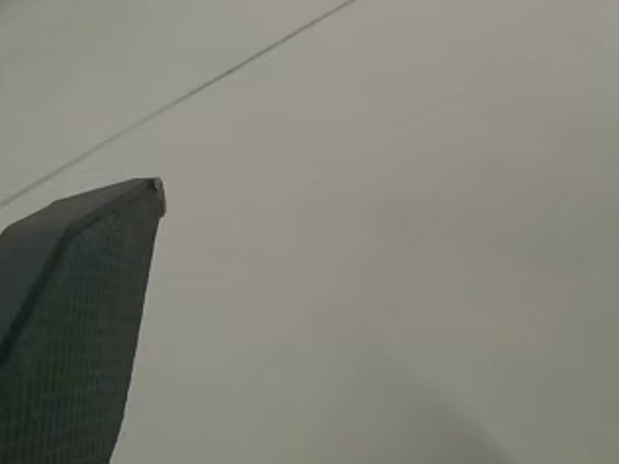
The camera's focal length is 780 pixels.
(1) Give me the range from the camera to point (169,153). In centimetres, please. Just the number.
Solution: 23.4
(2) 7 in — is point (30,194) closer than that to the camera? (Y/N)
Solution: N.
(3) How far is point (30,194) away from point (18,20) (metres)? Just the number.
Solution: 0.131
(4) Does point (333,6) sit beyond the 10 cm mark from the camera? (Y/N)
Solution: Y.
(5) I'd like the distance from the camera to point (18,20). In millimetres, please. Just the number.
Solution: 331
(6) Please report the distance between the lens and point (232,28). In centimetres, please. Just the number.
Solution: 28.2
